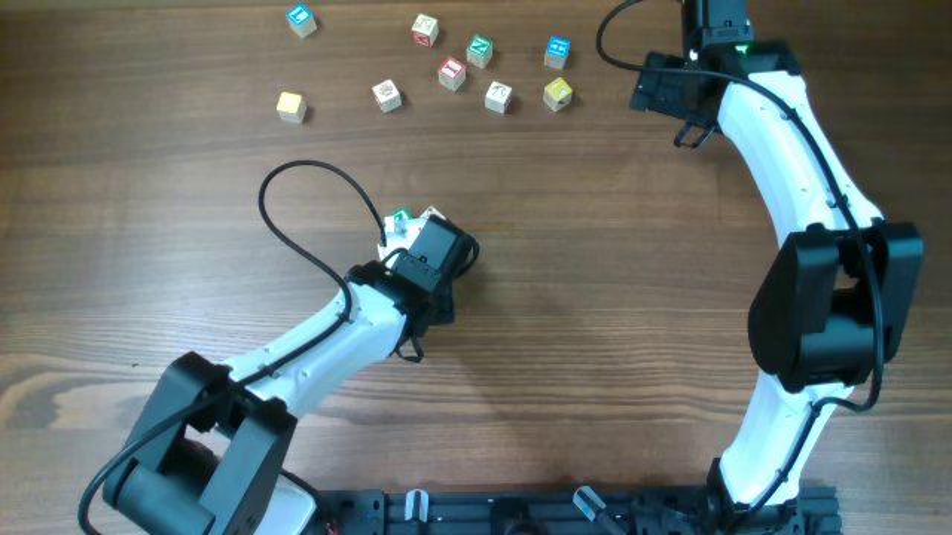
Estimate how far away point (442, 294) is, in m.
0.810
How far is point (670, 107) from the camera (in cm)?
79.2
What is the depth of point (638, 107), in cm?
82.3
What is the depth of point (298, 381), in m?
0.481
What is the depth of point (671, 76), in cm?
78.7
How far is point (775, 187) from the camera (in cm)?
53.9
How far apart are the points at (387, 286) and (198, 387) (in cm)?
21.6
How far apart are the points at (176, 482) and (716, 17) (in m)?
0.612
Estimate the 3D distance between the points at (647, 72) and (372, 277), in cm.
42.7
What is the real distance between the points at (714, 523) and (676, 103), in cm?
46.4
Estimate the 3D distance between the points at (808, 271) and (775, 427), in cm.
17.4
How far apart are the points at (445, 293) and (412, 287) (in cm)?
17.5
